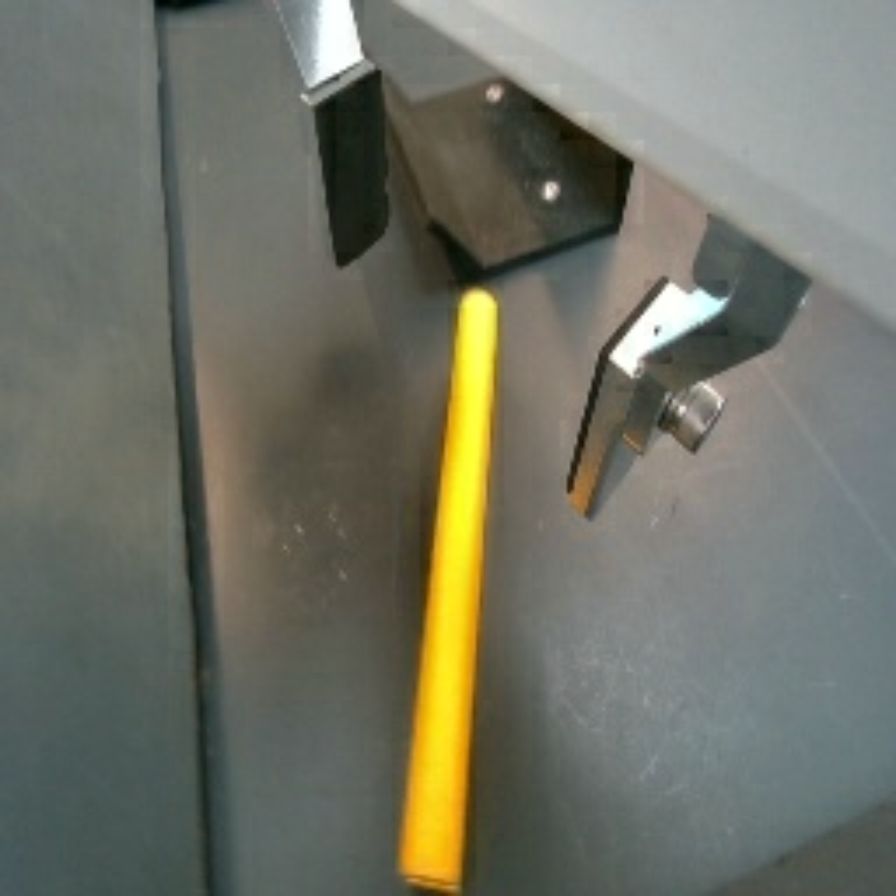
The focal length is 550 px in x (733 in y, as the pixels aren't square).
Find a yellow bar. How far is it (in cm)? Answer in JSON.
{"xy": [435, 827], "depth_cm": 13.4}
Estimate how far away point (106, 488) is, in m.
0.194
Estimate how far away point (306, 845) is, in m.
0.168
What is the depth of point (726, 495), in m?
0.215
